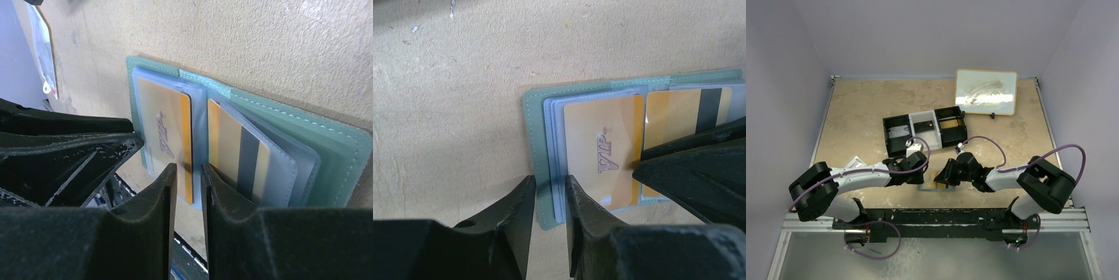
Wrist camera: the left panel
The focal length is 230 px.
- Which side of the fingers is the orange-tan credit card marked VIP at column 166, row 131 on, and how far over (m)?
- left 0.016m
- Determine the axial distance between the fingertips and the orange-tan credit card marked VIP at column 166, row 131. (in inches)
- 1.0in
